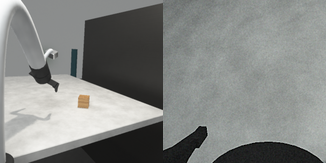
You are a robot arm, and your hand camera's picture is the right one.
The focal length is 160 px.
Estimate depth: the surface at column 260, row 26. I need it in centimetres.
33.7 centimetres

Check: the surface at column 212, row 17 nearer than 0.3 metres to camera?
no

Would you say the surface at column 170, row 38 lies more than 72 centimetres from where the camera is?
no

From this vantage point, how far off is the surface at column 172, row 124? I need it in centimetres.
32.0 centimetres

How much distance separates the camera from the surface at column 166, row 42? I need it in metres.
0.460 metres

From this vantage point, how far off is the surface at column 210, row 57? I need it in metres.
0.361 metres

